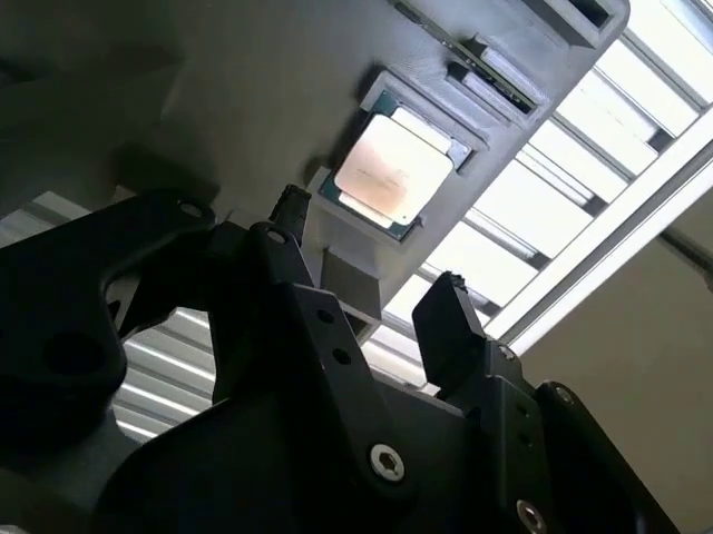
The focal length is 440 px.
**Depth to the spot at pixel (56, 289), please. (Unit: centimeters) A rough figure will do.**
7

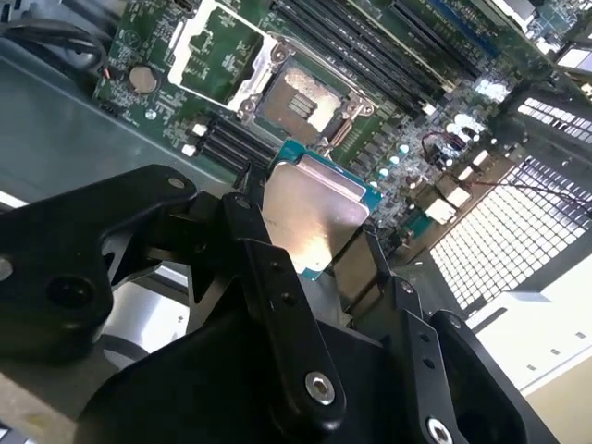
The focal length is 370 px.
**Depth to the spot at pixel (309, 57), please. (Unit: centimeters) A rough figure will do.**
28

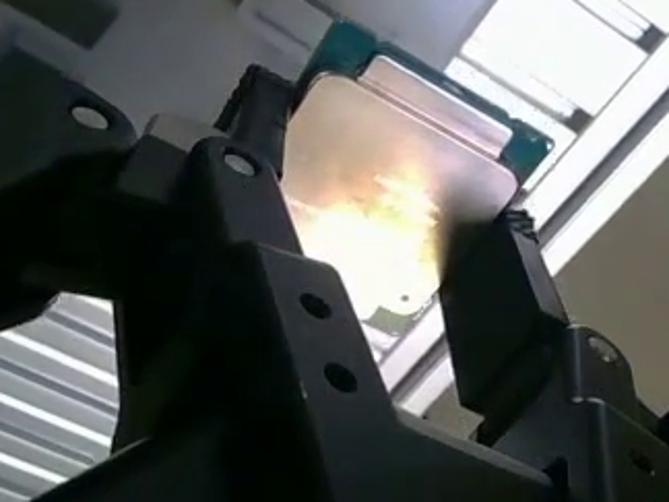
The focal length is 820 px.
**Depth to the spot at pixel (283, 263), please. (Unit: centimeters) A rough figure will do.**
9

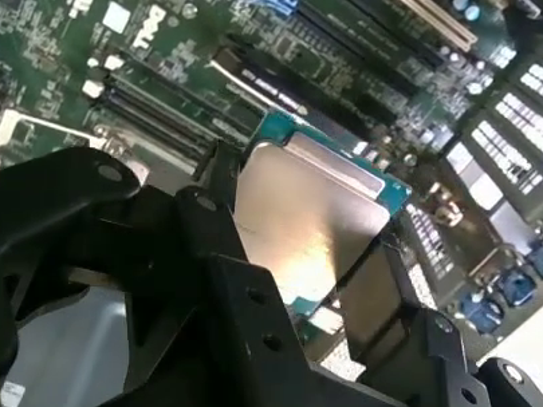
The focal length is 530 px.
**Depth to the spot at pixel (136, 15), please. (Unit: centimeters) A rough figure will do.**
31

